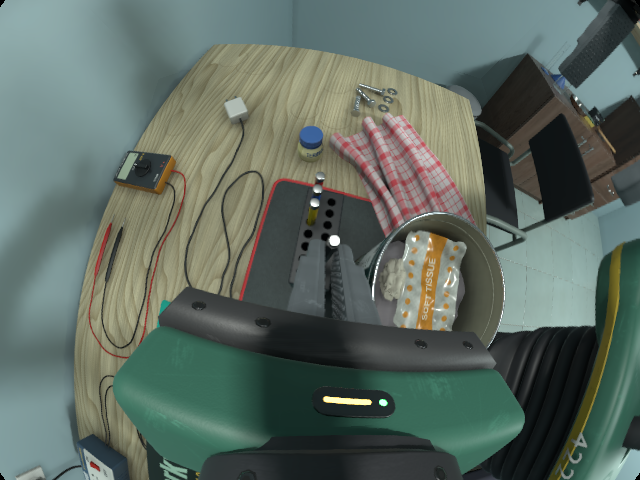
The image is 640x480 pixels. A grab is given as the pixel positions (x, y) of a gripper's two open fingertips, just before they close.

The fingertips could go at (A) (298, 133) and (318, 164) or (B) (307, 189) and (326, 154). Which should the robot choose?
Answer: A

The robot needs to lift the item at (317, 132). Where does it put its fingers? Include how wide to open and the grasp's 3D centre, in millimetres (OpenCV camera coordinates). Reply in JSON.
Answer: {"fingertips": [[291, 146], [329, 149]], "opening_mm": 61, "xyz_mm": [-15, -148, 363]}

